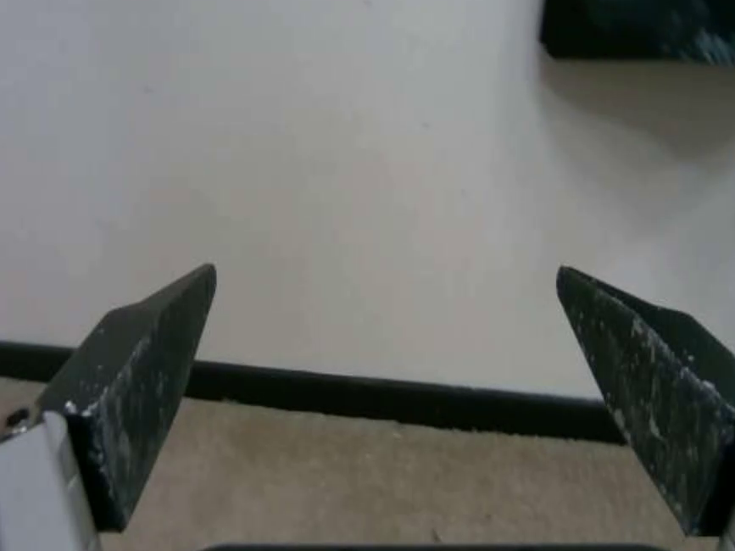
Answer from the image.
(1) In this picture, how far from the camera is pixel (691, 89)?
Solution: approx. 43.6 cm
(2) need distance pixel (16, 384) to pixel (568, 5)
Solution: approx. 82.9 cm
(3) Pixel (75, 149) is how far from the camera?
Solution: approx. 50.7 cm
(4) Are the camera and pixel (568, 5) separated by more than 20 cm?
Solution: yep
